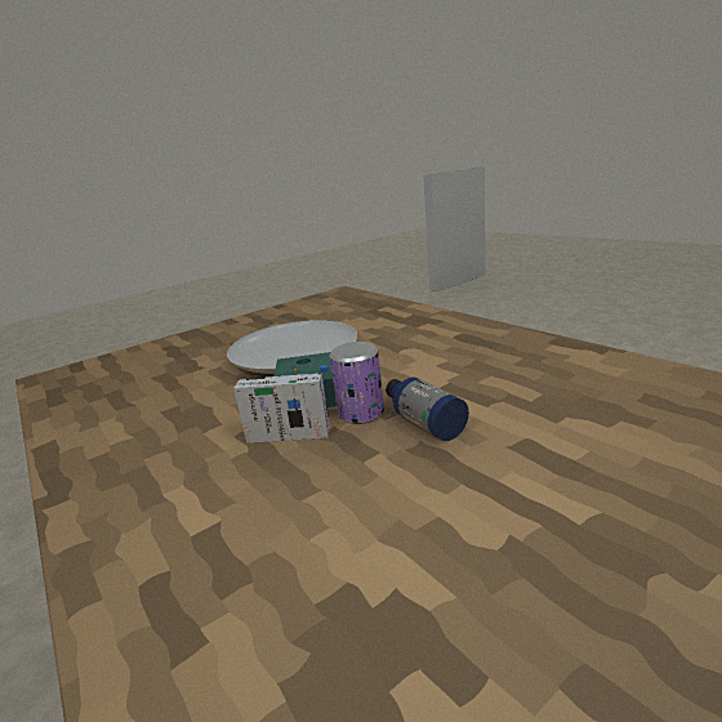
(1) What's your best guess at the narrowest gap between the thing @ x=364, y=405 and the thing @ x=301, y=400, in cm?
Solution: 2.3
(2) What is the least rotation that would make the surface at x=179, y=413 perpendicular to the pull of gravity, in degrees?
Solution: 0
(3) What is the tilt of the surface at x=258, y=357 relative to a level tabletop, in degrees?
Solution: 0
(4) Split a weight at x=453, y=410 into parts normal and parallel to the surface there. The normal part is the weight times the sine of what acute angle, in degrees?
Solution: 0
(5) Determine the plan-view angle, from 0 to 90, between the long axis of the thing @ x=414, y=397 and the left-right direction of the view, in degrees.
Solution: 57
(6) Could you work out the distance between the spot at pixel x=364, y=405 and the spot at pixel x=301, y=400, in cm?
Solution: 9.7
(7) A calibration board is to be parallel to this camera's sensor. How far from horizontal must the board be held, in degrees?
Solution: 67
